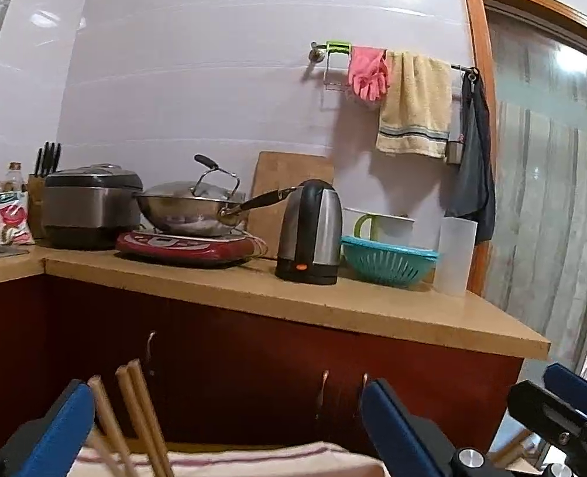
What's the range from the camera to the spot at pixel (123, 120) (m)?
1.273 meters.

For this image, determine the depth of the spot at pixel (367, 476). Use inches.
9.7 inches.

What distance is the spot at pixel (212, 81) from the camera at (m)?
1.223 meters.

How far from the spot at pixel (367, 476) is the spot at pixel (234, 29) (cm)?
140.2 centimeters.

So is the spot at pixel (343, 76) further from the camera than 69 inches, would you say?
Nope.

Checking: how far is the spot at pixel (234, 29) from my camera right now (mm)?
1202 millimeters.

